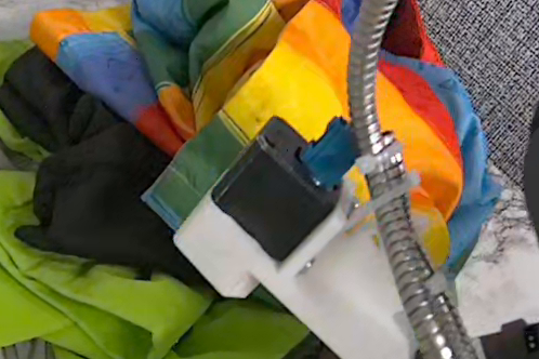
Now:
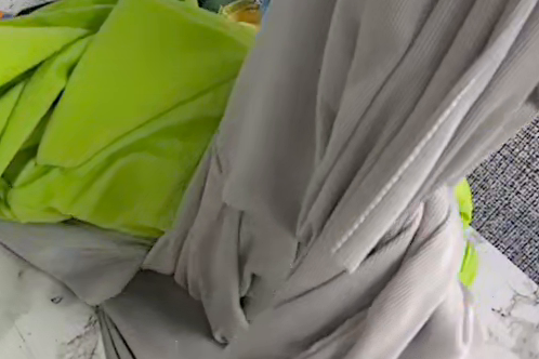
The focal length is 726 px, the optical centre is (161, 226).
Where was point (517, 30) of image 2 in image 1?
moved
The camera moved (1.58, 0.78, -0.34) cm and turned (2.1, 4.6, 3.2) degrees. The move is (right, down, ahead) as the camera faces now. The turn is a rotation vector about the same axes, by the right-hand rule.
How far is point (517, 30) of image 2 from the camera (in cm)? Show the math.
Same point in image 1: it moved, so can't triangulate
Estimated depth: about 20.3 cm
